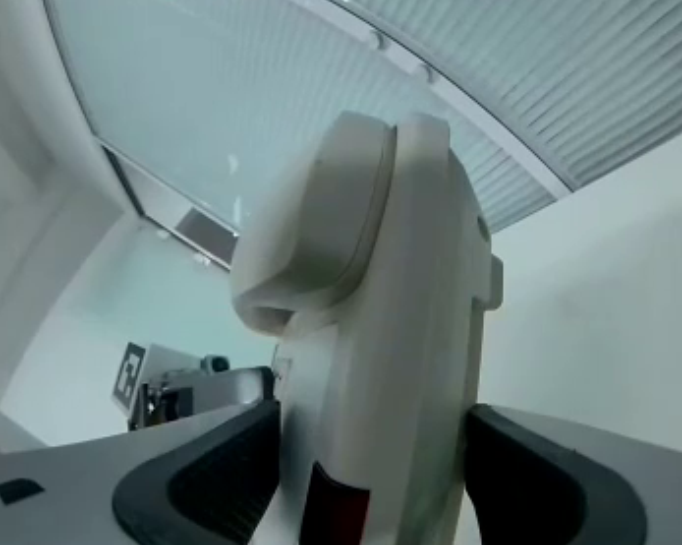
> The spot at (492, 48) and the spot at (142, 416): which one is nearer to the camera?
Should be the spot at (142, 416).
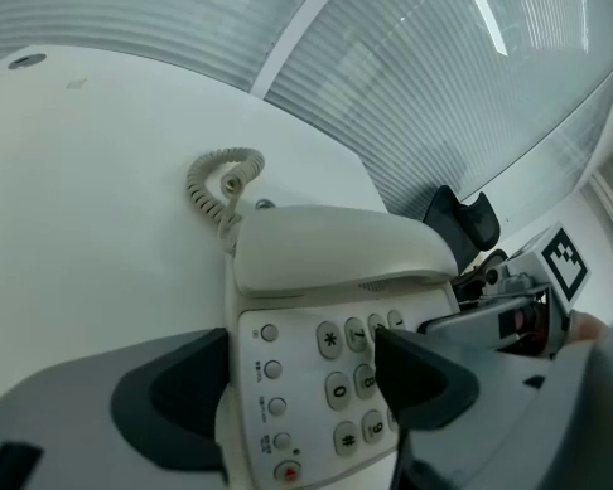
> The keypad near (333, 389) and the spot at (366, 189): which one is nearer to the camera?
Should be the keypad near (333, 389).
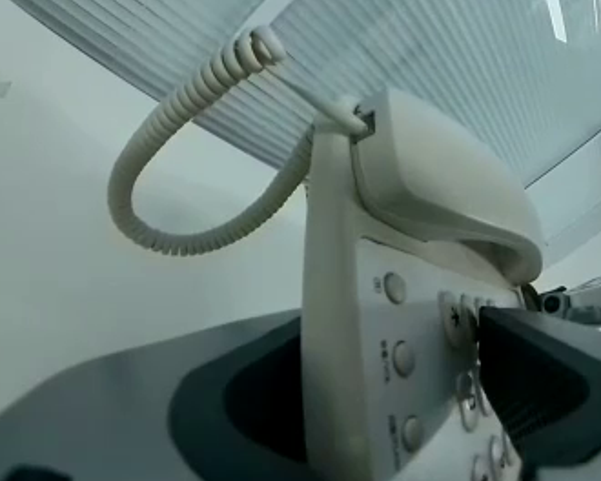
> The spot at (510, 71) and the spot at (330, 206): which one is nearer to the camera?
Should be the spot at (330, 206).
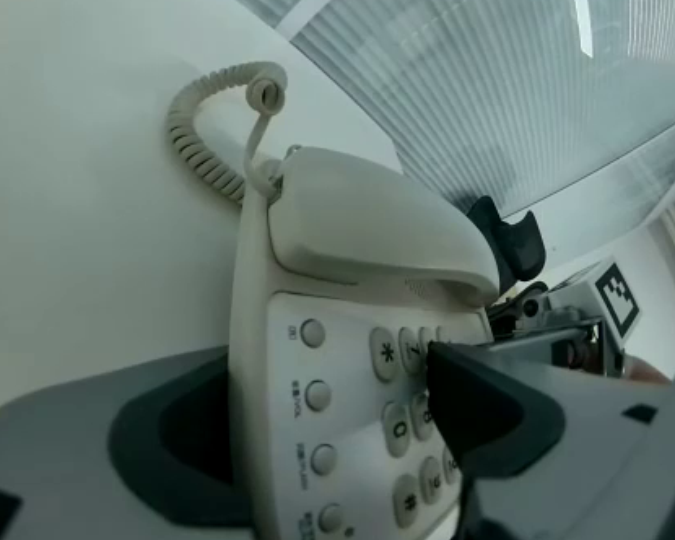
> The spot at (423, 82) and the spot at (459, 184): which one is nearer to the camera?
Should be the spot at (423, 82).
